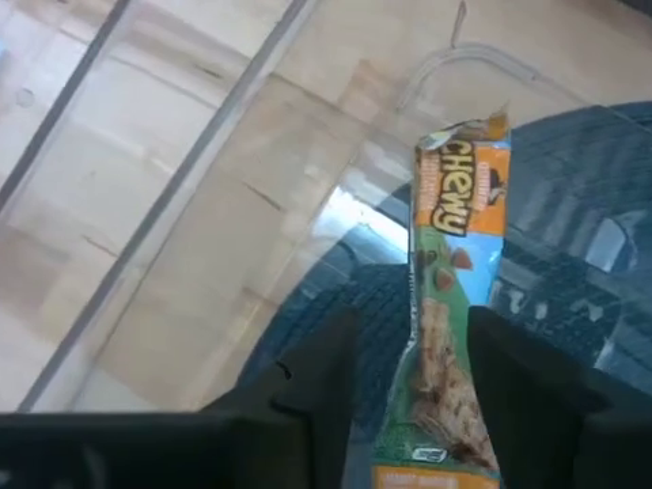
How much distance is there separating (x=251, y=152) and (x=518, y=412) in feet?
0.45

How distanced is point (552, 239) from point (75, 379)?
185mm

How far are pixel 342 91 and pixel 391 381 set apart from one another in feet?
0.37

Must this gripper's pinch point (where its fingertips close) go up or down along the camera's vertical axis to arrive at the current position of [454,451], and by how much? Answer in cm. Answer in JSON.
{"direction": "down", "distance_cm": 4.5}

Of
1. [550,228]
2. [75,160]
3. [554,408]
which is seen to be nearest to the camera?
[554,408]

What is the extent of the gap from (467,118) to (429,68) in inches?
1.00

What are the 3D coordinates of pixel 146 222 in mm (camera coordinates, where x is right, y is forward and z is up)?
(-68, 176, 9)

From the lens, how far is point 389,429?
5.47 inches

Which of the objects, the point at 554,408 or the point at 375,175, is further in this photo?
the point at 375,175

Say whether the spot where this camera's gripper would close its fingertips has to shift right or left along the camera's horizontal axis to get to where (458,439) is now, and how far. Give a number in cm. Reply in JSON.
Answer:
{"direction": "right", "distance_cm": 2.0}

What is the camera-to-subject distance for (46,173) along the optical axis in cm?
18.2

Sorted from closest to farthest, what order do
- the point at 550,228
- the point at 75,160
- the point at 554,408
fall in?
the point at 554,408
the point at 550,228
the point at 75,160

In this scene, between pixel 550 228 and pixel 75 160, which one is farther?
pixel 75 160

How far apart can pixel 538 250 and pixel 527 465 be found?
4.03 inches

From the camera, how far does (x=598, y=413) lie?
54 mm

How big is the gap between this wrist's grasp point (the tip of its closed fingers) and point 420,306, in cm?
3.7

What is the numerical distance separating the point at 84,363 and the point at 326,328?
12.4 cm

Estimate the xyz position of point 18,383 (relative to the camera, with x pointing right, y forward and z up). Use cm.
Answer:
(-11.4, 17.5, -5.2)

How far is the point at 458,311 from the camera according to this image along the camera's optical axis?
5.44 inches

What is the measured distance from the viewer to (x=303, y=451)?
59 millimetres

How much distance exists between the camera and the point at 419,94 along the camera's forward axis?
0.558 ft

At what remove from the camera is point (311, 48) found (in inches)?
6.97

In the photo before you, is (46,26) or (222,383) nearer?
(222,383)

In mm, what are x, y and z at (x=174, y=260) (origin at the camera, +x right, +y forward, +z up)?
(-57, 173, -6)

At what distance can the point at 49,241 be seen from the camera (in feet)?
0.59

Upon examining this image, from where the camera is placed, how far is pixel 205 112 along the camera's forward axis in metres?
0.18

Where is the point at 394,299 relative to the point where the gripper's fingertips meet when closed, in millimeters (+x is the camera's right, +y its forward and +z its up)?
(3, 51, 0)
